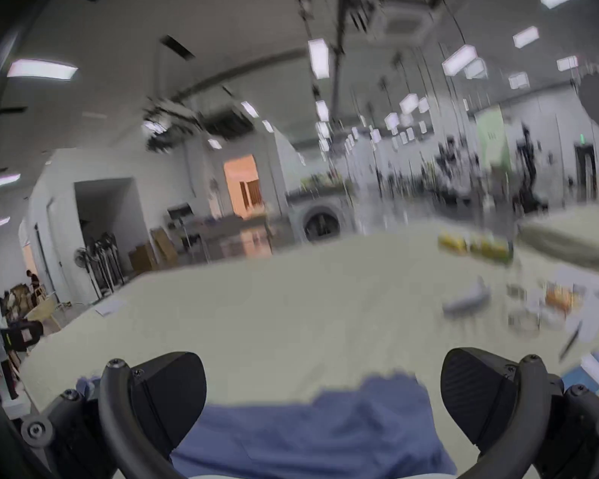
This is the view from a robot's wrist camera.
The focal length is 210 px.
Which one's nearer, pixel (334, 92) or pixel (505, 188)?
Pixel (505, 188).
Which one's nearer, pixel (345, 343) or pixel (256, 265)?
Pixel (345, 343).
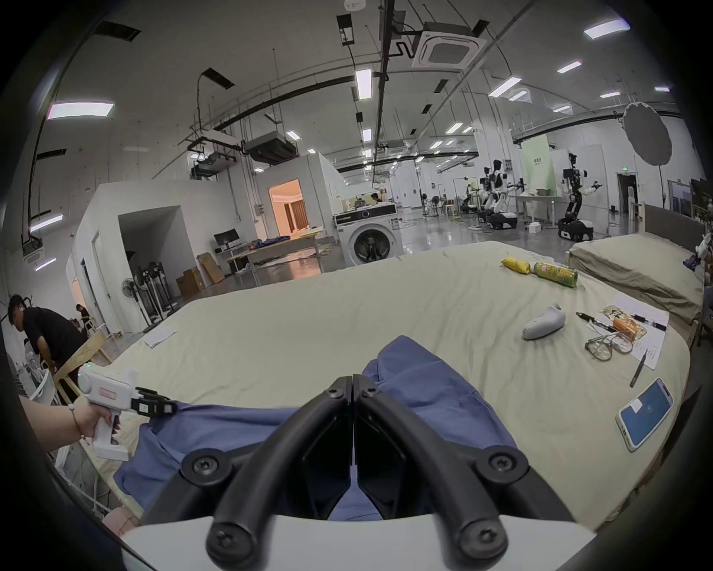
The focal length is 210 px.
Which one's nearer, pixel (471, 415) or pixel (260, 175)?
Pixel (471, 415).
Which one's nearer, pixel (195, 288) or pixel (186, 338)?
Pixel (186, 338).
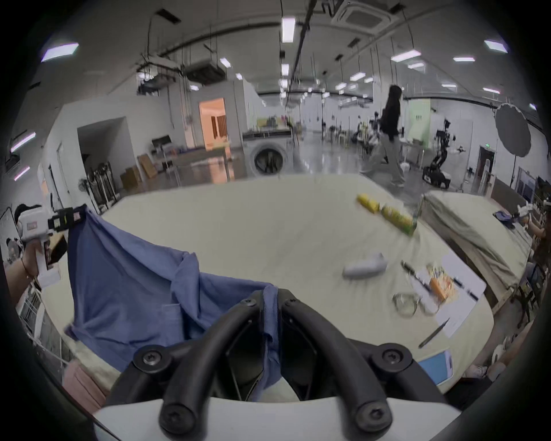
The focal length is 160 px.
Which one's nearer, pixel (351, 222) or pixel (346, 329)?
Pixel (346, 329).
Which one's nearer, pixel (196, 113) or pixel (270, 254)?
Pixel (270, 254).
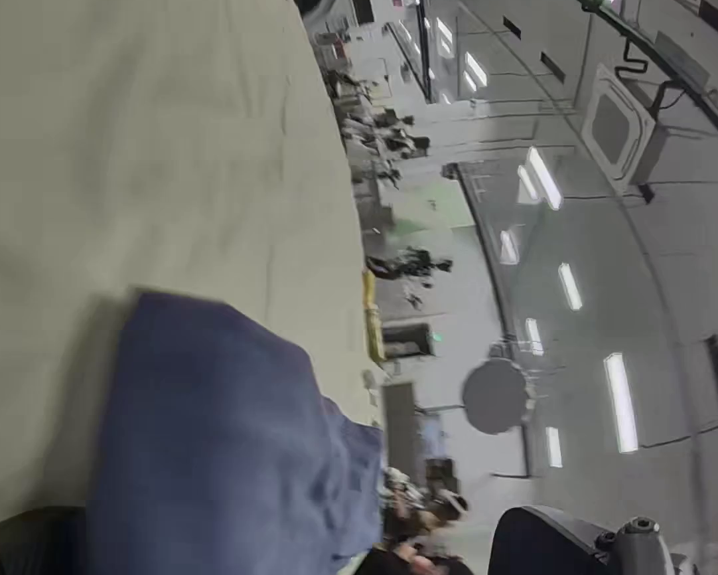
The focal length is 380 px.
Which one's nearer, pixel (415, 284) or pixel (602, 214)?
Pixel (415, 284).
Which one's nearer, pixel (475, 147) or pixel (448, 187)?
Pixel (448, 187).
